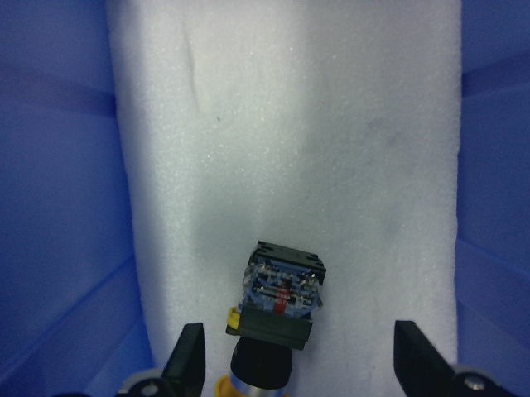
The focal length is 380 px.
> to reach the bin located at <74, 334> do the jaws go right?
No.
